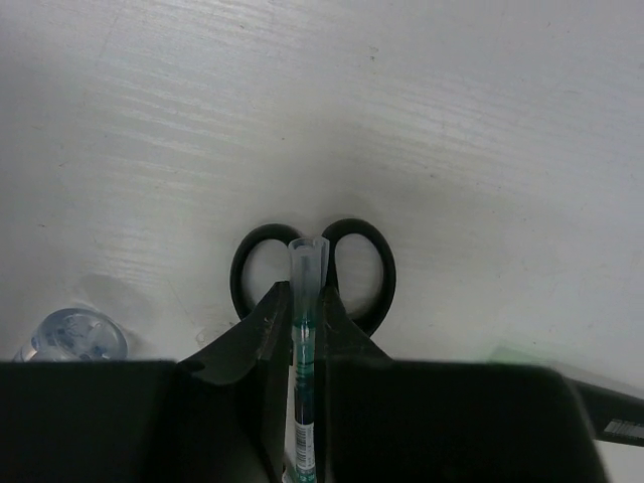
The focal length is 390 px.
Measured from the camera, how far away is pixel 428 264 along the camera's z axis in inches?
6.27

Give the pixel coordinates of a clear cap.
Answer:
(305,257)

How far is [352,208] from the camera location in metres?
0.148

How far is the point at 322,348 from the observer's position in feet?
0.281

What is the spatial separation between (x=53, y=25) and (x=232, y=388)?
0.127 meters

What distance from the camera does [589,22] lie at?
13.1 centimetres

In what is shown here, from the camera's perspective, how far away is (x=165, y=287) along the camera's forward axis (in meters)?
0.153

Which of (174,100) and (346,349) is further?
(174,100)

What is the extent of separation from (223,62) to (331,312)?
0.086 m

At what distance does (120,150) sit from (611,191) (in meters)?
0.185

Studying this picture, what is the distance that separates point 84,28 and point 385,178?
10.8 cm

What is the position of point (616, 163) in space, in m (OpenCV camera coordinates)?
(0.115, -0.033, 0.150)

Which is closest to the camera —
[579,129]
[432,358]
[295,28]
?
[295,28]

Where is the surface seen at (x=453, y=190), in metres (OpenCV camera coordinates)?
(0.051, -0.022, 0.149)

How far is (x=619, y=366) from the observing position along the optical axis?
0.625 feet

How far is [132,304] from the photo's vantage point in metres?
0.154

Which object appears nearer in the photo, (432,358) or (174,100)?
(174,100)

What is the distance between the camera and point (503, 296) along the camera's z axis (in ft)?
0.553
